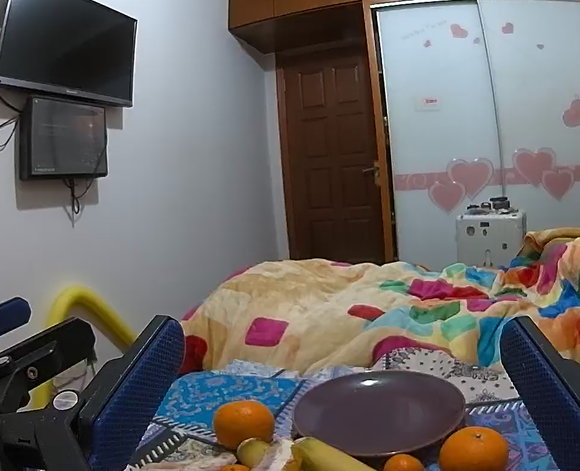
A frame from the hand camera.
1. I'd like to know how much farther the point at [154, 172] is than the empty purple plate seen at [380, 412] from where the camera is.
The gap is 1.41 m.
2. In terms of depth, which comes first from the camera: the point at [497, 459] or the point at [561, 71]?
Pretty sure it's the point at [497, 459].
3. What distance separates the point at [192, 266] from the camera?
It's about 2.09 m away.
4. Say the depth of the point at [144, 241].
1.72 m.
